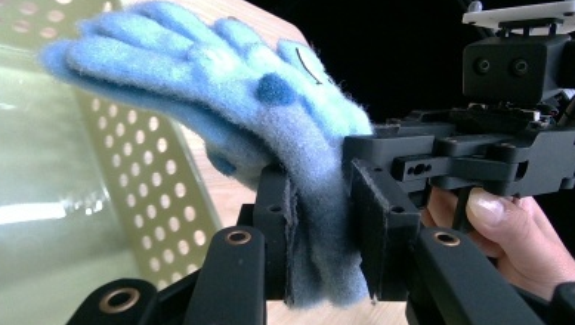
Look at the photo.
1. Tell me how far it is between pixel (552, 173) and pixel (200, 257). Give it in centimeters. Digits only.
17.9
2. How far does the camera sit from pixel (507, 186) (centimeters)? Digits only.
12.3
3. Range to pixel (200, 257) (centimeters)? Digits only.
18.4
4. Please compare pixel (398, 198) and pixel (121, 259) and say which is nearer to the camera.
pixel (398, 198)
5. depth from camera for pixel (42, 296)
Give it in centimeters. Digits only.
17.5
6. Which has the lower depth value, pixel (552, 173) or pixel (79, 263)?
pixel (552, 173)
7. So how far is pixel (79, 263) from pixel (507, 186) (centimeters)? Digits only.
23.0
